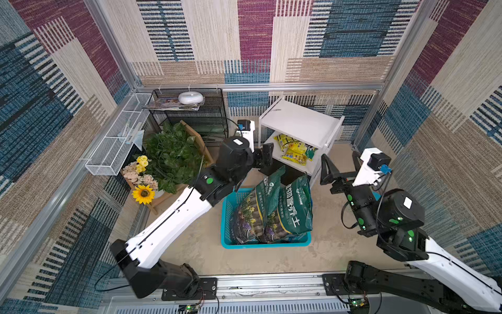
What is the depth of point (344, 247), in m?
0.846
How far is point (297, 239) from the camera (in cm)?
84.8
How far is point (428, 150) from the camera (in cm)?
75.0
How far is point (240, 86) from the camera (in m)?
0.978
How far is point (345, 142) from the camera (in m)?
1.260
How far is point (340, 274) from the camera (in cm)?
77.5
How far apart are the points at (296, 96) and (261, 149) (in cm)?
59.9
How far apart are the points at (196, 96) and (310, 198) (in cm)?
66.1
